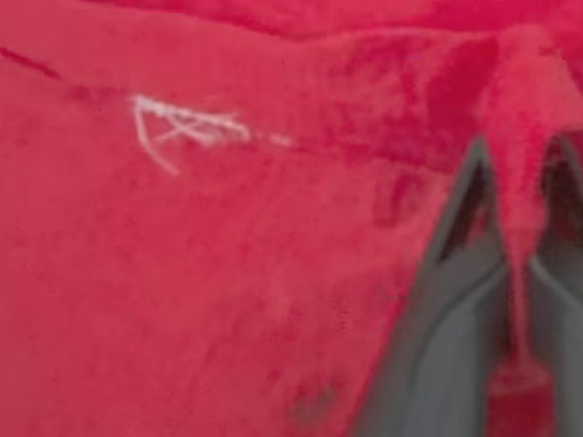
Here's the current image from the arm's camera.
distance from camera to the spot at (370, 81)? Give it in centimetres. approximately 10.3 cm
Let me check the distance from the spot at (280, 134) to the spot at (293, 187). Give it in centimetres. approximately 0.8 cm
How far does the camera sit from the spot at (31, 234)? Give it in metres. approximately 0.128 m
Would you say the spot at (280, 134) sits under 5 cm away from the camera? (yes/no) no
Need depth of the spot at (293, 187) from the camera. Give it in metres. approximately 0.111 m
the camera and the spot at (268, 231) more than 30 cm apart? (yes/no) no
